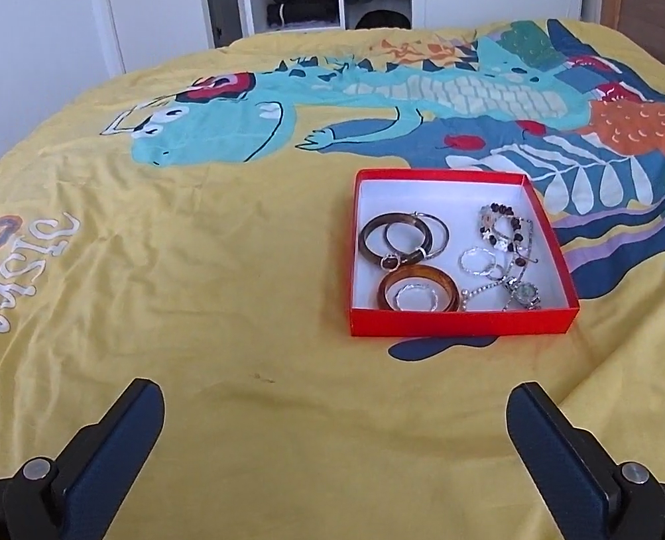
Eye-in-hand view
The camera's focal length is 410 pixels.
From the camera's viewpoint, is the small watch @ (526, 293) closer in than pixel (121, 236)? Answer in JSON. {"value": true}
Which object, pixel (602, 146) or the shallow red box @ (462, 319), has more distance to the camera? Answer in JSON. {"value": "pixel (602, 146)"}
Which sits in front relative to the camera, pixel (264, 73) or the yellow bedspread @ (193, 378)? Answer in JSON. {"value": "yellow bedspread @ (193, 378)"}
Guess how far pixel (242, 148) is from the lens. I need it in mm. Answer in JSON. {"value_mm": 621}
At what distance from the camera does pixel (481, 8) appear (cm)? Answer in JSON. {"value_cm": 131.1}
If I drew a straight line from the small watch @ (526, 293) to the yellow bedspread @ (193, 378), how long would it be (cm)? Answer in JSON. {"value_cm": 30.8}
